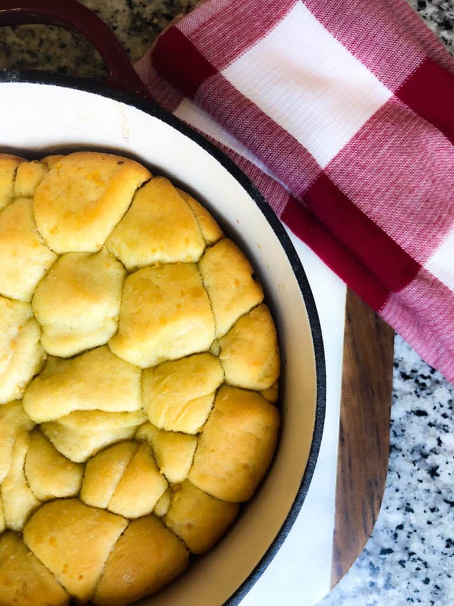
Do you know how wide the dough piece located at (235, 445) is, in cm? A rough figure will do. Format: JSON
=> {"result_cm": 4}
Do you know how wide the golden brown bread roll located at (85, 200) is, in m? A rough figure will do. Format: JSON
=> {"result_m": 0.05}
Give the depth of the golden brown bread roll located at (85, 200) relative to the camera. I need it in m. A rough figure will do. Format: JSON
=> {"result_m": 0.48}
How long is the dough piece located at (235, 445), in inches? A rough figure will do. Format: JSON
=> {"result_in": 2}
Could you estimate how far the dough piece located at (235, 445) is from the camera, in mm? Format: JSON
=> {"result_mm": 469}
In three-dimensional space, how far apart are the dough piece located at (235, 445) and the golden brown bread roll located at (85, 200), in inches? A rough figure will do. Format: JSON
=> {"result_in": 6}
